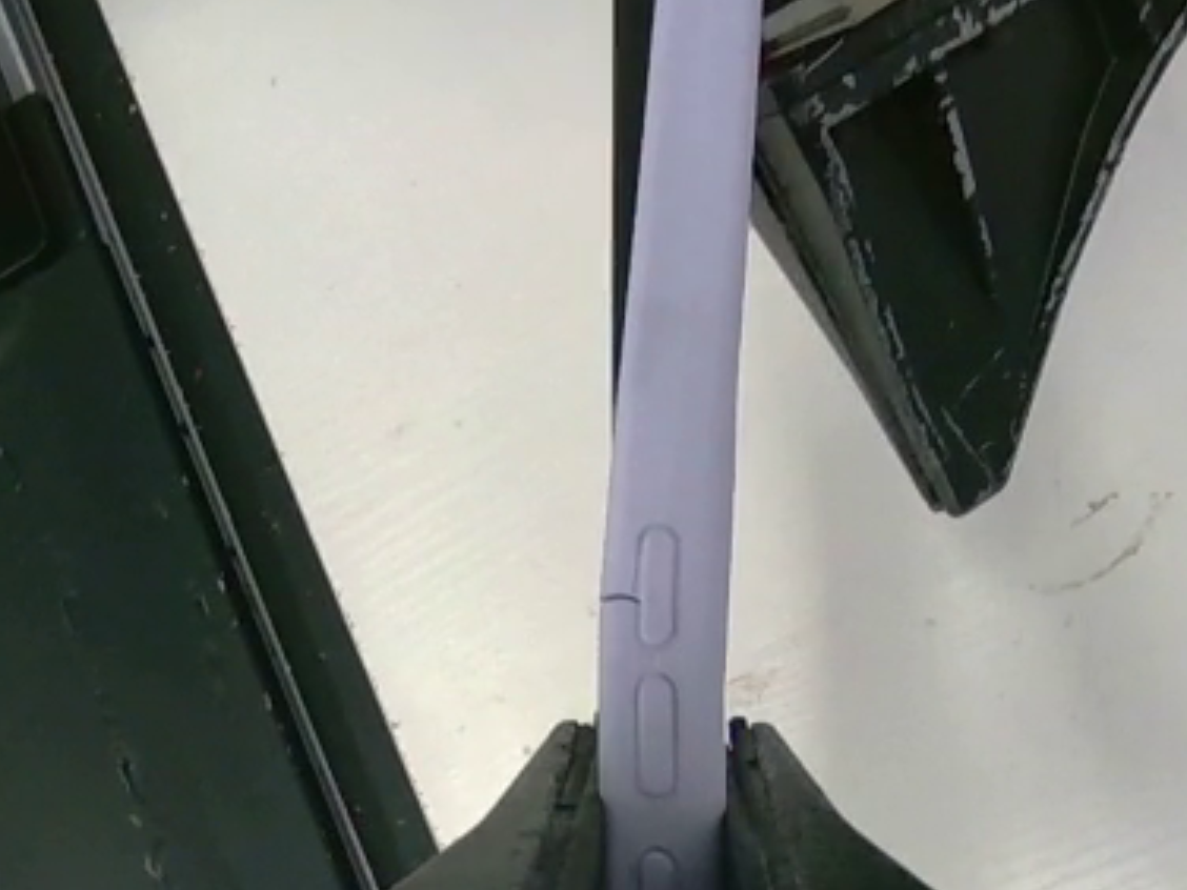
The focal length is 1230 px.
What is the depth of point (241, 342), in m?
0.424
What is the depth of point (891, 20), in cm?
18.2
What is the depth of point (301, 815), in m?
0.409
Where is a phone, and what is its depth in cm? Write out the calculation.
Position in the image: (664, 594)
Endpoints: (604, 583), (727, 587)
Size in the image = √((727 - 604)² + (587 - 583)²) = 123 px
Physical size ≈ 1.2 cm
Distance from the camera = focal length × physical size / size in the image = 1230 × 1.2 / 123 = 12.0 cm
